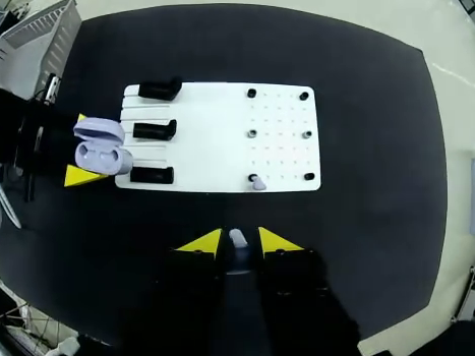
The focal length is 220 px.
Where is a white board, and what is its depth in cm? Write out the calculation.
Location: (213, 156)
Endpoints: (218, 191), (221, 82)
Size in the image = √((221 - 218)² + (191 - 82)²) = 109 px
Actual size ≈ 15.7 cm
Distance = focal length × actual size / size in the image = 220 × 15.7 / 109 = 31.7 cm
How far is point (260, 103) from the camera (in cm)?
30.8
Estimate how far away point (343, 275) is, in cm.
28.2
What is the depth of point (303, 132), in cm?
30.8
